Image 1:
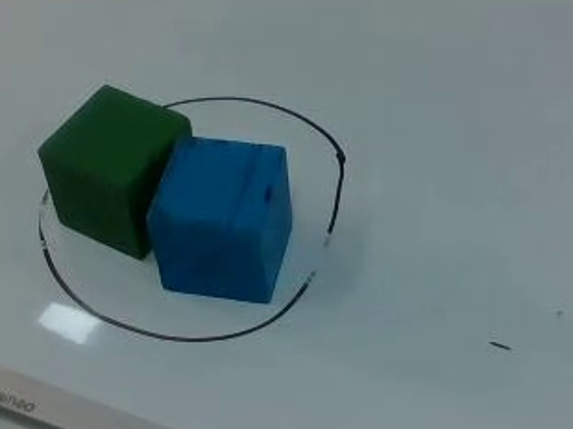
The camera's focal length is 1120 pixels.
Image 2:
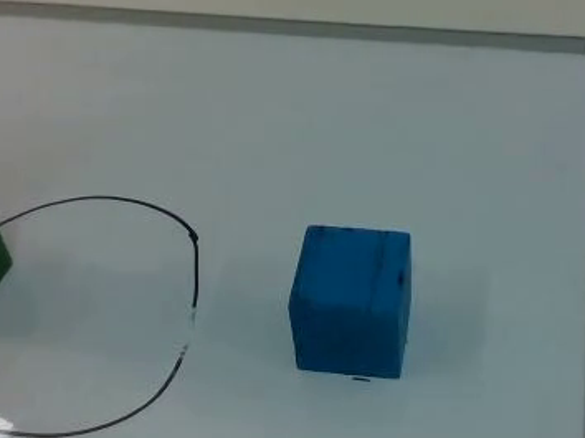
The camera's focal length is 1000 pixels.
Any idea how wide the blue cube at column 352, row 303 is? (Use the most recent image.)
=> Roughly 53 mm.
